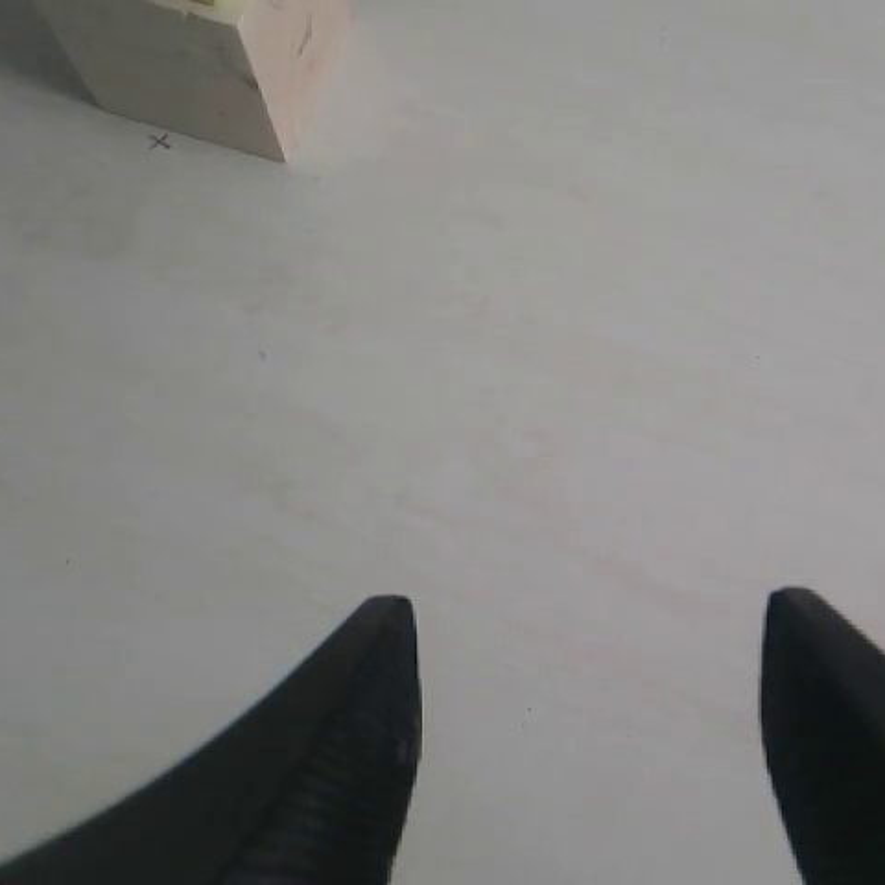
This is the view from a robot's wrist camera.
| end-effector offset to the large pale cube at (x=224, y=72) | Left: 13 centimeters, up: 7 centimeters, forward: 25 centimeters |
